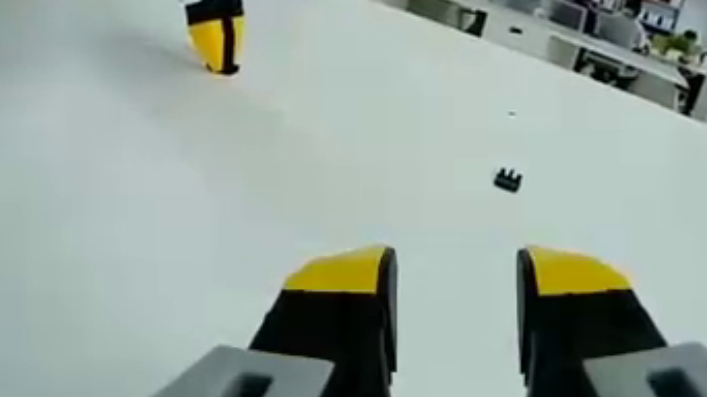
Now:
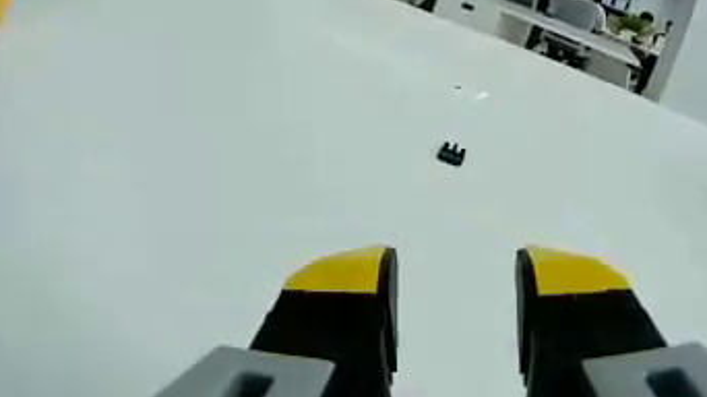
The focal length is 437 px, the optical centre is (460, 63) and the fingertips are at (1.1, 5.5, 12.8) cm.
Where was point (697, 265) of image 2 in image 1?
out of view
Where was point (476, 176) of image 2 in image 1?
[531, 200]
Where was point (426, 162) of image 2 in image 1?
[481, 188]
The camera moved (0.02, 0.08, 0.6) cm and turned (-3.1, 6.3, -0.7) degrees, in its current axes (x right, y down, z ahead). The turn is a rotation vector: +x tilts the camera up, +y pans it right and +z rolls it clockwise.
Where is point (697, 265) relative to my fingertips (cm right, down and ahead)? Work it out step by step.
Same point in image 1: out of view, so can't triangulate
Depth ≈ 27.4 cm
Right of the camera ≈ 18.3 cm
Down from the camera ≈ 15.6 cm
Offset = (right, down, depth) - fingertips = (18.3, 15.6, 27.4) - (1.1, 5.5, 12.8) = (17.2, 10.1, 14.6) cm
Between the fingers? no
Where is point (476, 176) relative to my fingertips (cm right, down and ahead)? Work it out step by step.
Same point in image 1: (531, 200)
Lens distortion: small
Corrected for the turn = (531, 200) rotated by (3.1, -6.3, 0.7) degrees = (480, 174)
Parallax in x = 480 - 476 = 4 px, too small to triangulate
Depth ≈ 32.1 cm
Right of the camera ≈ 1.2 cm
Down from the camera ≈ 8.5 cm
Offset = (right, down, depth) - fingertips = (1.2, 8.5, 32.1) - (1.1, 5.5, 12.8) = (0.1, 3.0, 19.3) cm
Between the fingers? no
